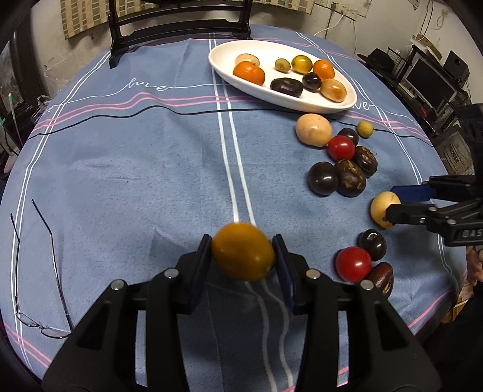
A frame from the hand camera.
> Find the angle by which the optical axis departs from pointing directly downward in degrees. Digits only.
29
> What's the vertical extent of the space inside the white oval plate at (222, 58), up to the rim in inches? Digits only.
1.1
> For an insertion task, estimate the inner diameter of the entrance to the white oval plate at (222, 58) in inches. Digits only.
9.6
